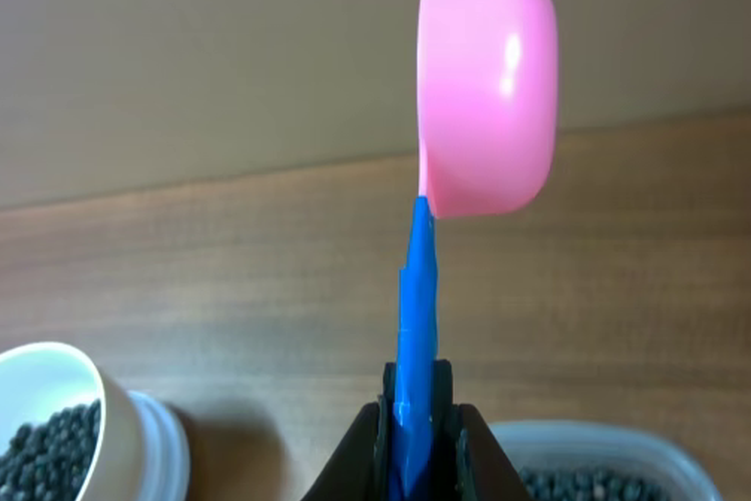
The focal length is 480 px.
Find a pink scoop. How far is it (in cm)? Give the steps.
Position in the image: (485, 23)
Endpoints: (417, 100), (556, 100)
Apparent span = 556 − 417 = 139 px
True span ≈ 3.5 cm
Distance from the camera = focal length × true span ÷ apparent span = 480 × 3.5 ÷ 139 = 12.1 cm
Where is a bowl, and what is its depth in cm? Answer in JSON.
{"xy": [541, 445], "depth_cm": 25.5}
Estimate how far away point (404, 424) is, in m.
0.08
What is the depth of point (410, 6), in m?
0.37
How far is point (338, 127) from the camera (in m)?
0.47
